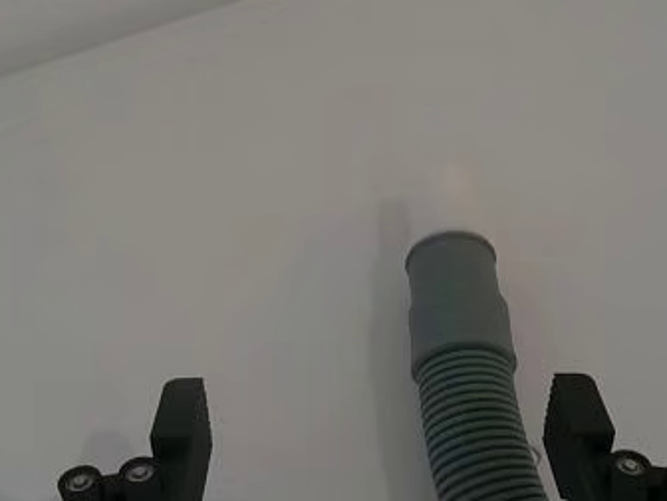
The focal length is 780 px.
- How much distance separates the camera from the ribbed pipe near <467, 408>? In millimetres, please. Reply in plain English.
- The distance between the lens and the ribbed pipe near <467, 408> is 181 millimetres.
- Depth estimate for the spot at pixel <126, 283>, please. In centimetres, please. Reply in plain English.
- Along the camera's viewing axis, the spot at pixel <126, 283> is 27.1 centimetres out.
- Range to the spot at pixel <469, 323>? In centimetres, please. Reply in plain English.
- Along the camera's viewing axis, the spot at pixel <469, 323> is 19.6 centimetres out.
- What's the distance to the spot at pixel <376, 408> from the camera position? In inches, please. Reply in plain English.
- From the viewpoint of this photo, the spot at pixel <376, 408> is 9.0 inches away.
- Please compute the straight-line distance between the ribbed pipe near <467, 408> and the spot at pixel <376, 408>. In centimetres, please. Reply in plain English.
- Going straight from the ribbed pipe near <467, 408> to the spot at pixel <376, 408> covers 5.3 centimetres.
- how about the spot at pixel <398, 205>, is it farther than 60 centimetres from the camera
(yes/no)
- No.
